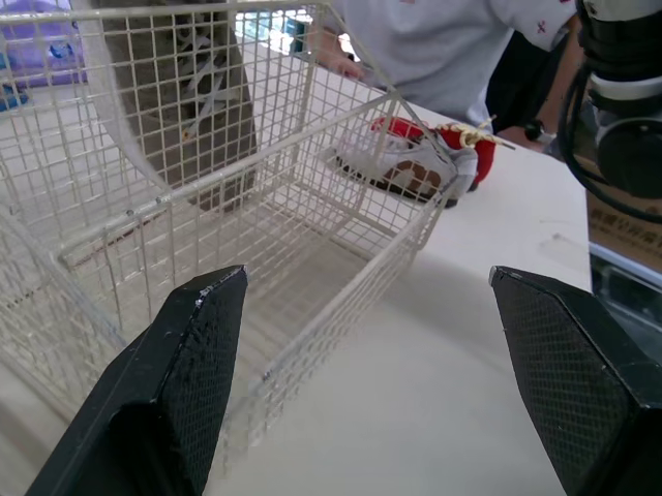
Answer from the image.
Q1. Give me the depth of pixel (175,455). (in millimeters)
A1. about 61 mm

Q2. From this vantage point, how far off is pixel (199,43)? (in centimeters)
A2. about 25.2 cm

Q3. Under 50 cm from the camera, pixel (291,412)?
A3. yes

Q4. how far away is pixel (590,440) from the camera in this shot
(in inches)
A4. about 2.5 in

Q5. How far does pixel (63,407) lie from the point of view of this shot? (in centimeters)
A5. about 21.7 cm

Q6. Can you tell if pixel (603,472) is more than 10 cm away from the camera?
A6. no

